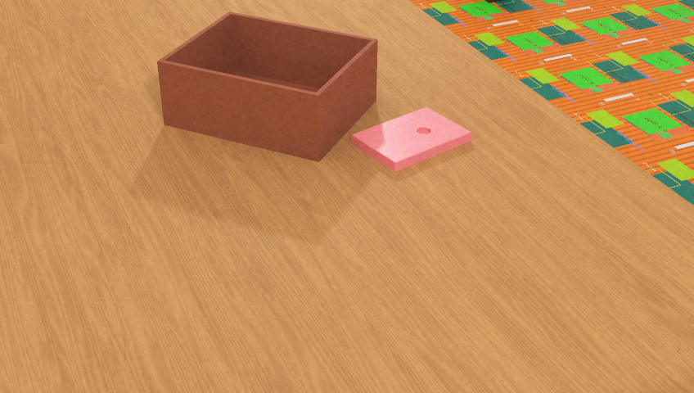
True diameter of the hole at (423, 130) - 1.4 centimetres
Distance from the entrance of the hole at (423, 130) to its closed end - 0.3 centimetres
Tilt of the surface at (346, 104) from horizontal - 90°
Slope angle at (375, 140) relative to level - 0°
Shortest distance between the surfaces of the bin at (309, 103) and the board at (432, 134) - 1.3 centimetres
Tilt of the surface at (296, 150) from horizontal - 90°
